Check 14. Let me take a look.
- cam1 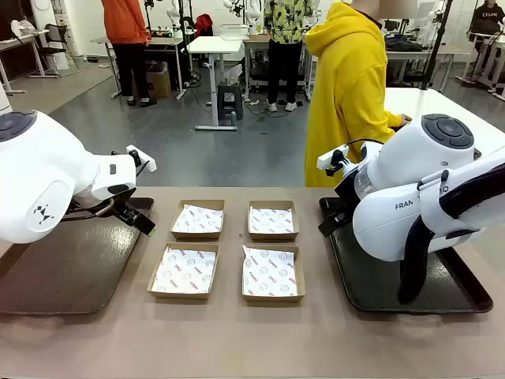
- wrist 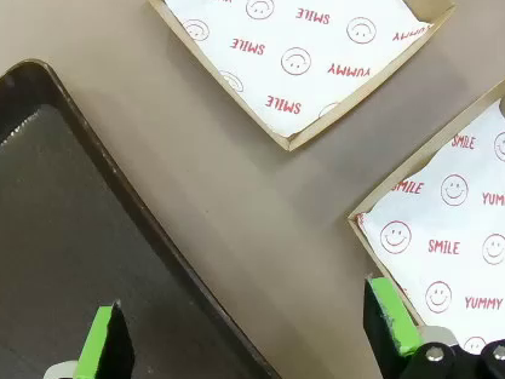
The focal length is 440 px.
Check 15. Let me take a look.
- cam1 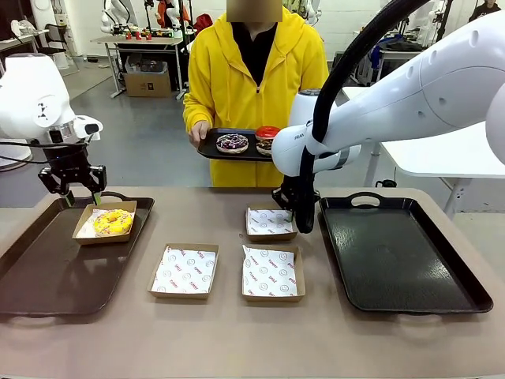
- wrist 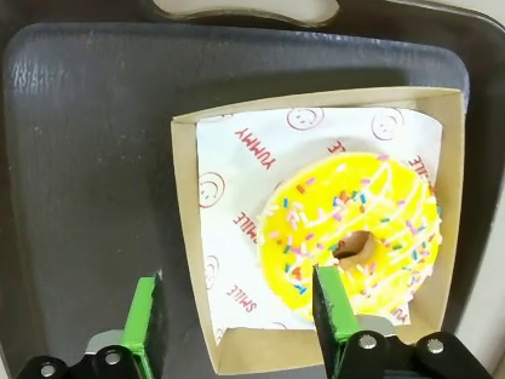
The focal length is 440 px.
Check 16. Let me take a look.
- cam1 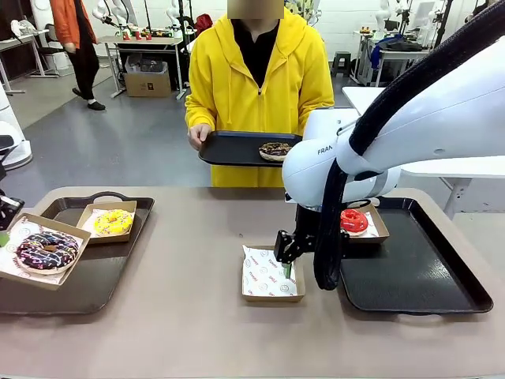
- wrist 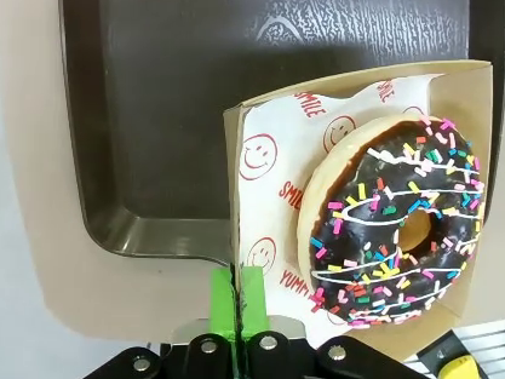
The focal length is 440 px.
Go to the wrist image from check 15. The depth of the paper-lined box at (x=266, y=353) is 24 cm.
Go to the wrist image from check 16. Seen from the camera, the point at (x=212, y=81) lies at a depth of 28 cm.
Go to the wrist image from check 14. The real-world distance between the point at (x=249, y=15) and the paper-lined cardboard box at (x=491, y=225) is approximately 19 cm.
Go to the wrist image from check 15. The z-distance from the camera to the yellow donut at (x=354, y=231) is 20 cm.
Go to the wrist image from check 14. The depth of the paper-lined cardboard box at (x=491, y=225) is 23 cm.
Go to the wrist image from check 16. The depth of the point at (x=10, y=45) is 27 cm.
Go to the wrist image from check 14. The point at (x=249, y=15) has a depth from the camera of 25 cm.
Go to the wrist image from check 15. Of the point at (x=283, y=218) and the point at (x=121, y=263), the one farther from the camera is the point at (x=121, y=263).
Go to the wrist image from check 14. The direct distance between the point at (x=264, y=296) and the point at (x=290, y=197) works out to 6 cm.
